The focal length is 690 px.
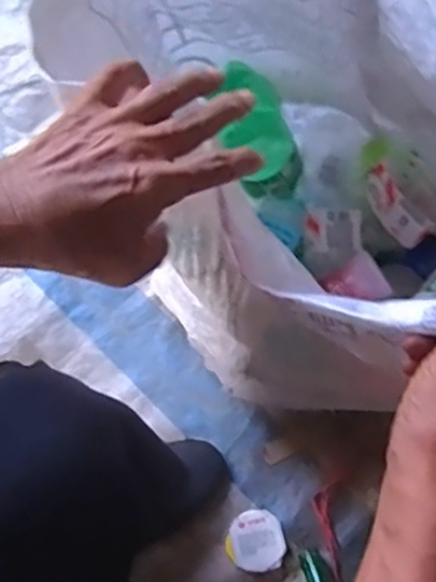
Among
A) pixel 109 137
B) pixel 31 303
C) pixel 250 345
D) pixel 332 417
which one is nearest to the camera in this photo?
pixel 109 137

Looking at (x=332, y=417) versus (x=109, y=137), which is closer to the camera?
(x=109, y=137)

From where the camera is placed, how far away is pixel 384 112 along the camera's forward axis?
2.468 feet

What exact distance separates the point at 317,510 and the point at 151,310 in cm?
32.5

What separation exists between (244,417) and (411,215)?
0.993 ft

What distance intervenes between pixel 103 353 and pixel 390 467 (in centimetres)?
55.6

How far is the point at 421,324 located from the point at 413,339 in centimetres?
1.0

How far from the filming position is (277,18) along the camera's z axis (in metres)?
0.620

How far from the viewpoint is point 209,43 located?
66.6 cm

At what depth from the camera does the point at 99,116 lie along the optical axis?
41.5cm

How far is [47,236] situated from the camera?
38.3cm

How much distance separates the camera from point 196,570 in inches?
30.24

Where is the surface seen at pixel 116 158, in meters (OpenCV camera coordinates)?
(-0.055, -0.071, 0.402)

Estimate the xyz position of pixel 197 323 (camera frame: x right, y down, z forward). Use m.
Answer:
(-0.019, 0.034, 0.688)

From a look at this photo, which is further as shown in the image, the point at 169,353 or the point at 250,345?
the point at 169,353

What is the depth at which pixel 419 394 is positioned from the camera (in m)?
0.372

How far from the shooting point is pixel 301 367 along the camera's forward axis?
2.138ft

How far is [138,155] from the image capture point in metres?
0.406

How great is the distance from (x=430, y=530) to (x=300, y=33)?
46.0 centimetres

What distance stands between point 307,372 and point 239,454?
20.7cm

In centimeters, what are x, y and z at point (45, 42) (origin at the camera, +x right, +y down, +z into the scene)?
(-11.1, -15.9, 48.8)

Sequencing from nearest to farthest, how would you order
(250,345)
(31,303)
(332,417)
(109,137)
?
(109,137), (250,345), (332,417), (31,303)

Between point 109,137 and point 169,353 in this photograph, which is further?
point 169,353
